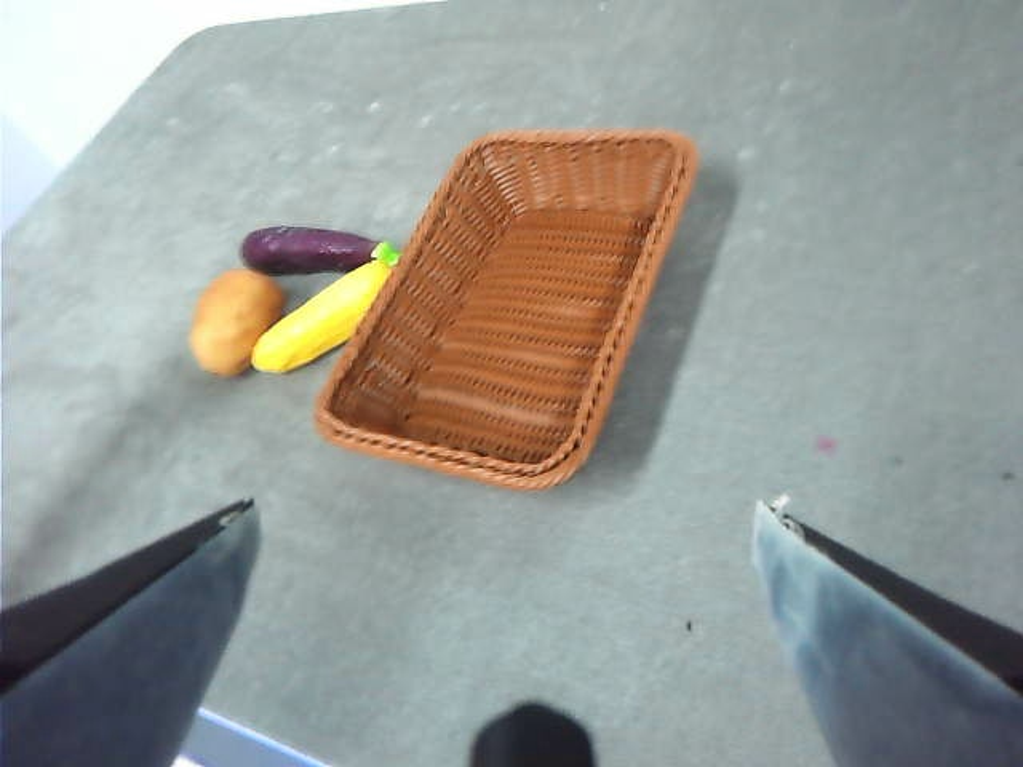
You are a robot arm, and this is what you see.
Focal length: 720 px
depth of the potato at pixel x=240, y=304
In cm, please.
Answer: 56.7
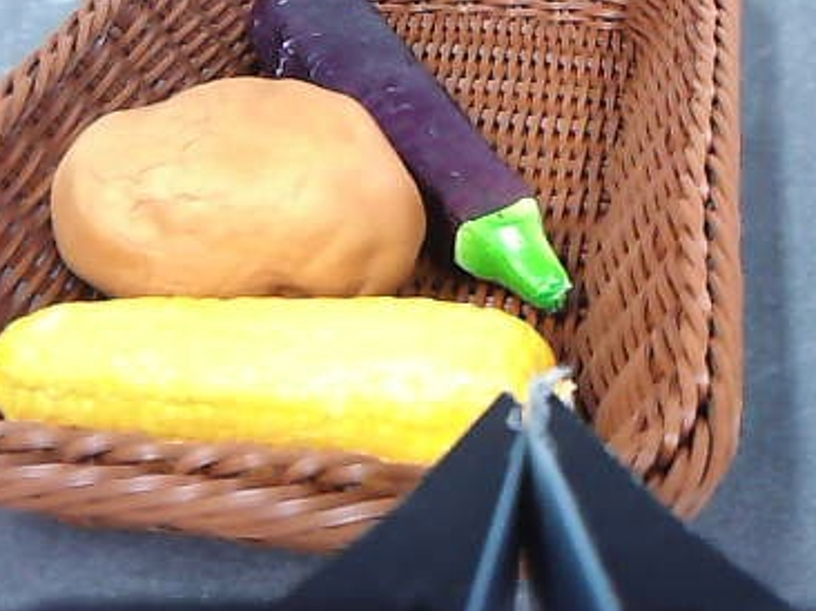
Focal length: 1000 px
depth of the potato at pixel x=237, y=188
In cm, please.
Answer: 23.3
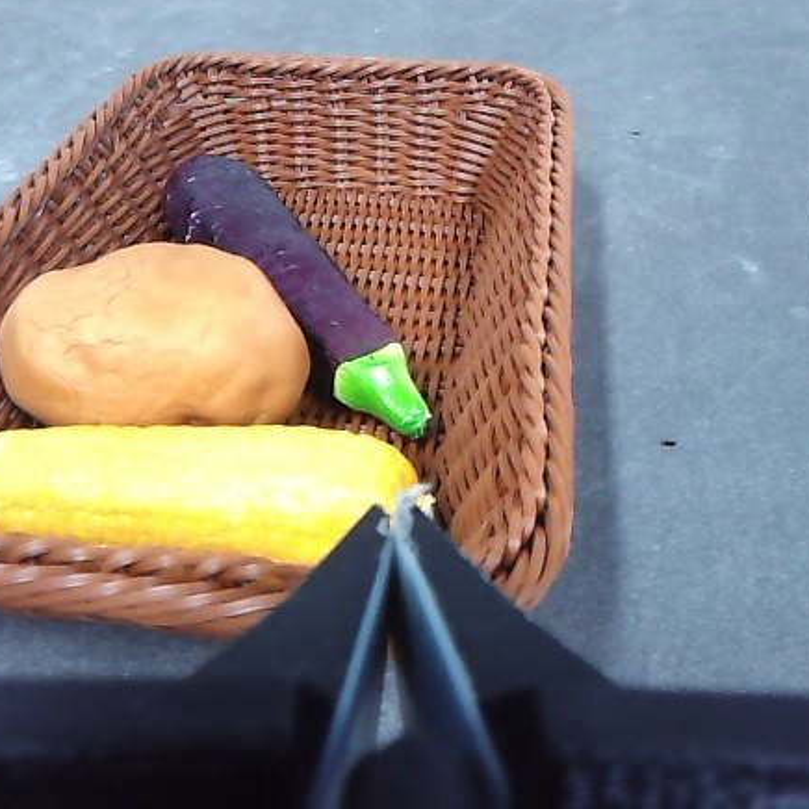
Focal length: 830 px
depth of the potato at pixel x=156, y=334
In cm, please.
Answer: 23.3
